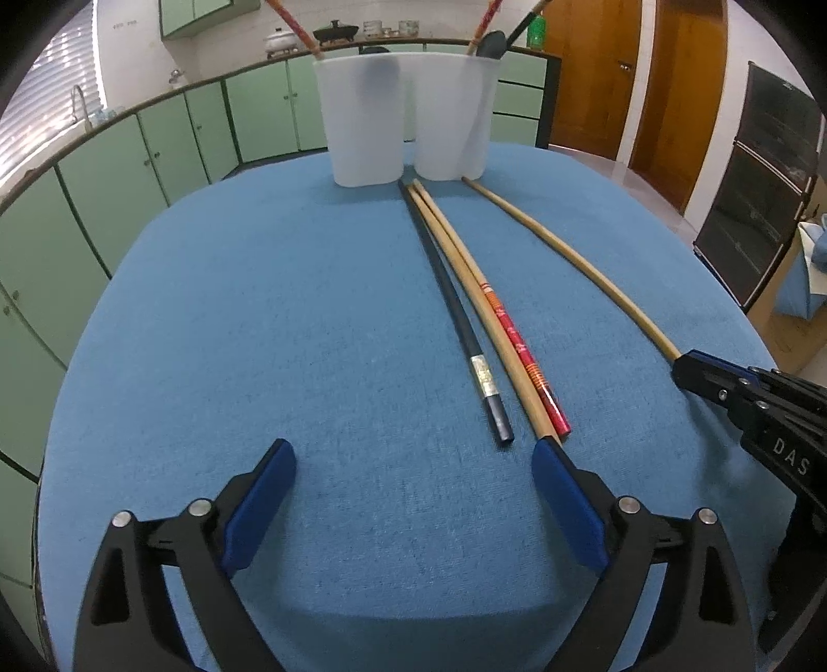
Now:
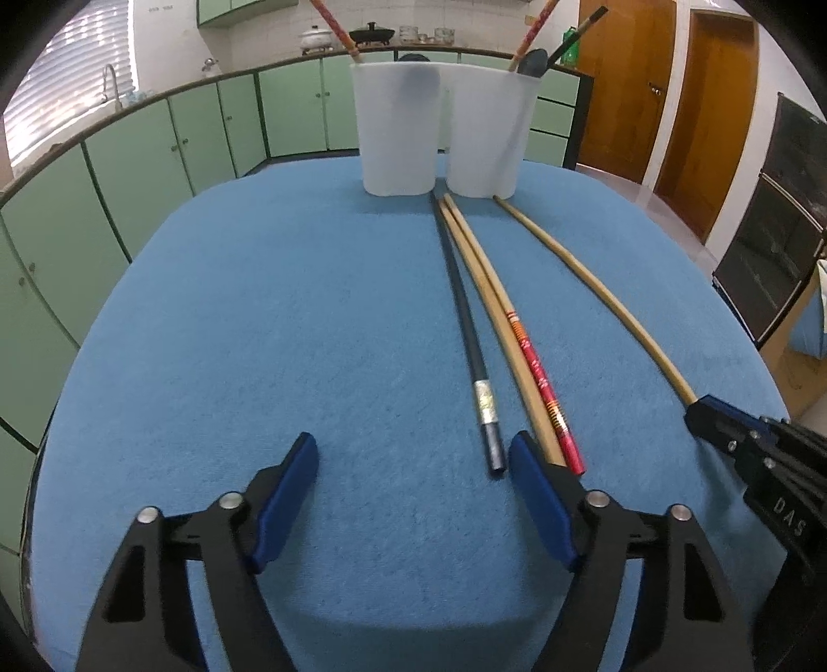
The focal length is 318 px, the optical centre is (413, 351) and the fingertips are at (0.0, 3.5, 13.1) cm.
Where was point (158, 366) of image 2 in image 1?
[148, 369]
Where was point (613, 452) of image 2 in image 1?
[599, 410]
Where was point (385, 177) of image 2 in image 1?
[354, 169]
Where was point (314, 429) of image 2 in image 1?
[300, 411]
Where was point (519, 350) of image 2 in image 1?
[496, 318]
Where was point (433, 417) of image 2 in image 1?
[416, 389]
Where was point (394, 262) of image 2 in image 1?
[368, 248]
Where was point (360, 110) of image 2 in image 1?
[325, 106]
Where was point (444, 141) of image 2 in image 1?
[411, 130]
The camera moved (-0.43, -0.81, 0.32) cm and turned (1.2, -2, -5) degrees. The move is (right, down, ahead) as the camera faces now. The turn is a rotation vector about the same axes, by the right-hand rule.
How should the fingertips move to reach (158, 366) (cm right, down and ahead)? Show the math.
In image 1: (148, 369)
Lens distortion: too large to triangulate
Depth ≈ 13.9 cm
Right of the camera ≈ -14.7 cm
Down from the camera ≈ 0.9 cm
Offset = (right, down, depth) - fingertips = (-14.7, 0.9, 13.9) - (0.0, 3.5, 13.1) = (-14.7, -2.6, 0.8) cm
Between the fingers? no
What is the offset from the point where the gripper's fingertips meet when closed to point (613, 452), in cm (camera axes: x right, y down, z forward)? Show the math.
In image 1: (599, 410)
Lens distortion: too large to triangulate
Depth ≈ 11.7 cm
Right of the camera ≈ 8.9 cm
Down from the camera ≈ 4.5 cm
Offset = (right, down, depth) - fingertips = (8.9, 4.5, 11.7) - (0.0, 3.5, 13.1) = (8.9, 1.0, -1.4) cm
Between the fingers? no
